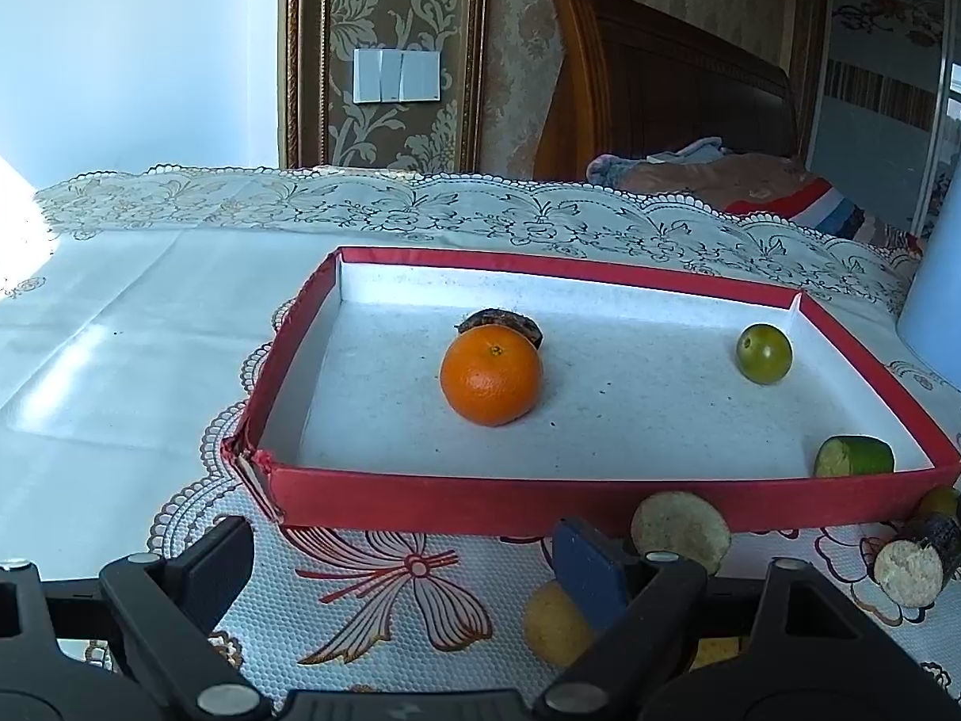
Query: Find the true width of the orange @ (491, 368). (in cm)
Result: Around 4.2 cm across.
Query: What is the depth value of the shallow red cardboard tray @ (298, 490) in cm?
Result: Depth: 18.4 cm.
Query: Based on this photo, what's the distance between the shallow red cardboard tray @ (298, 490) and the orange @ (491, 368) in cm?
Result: I'd say 9.7 cm.
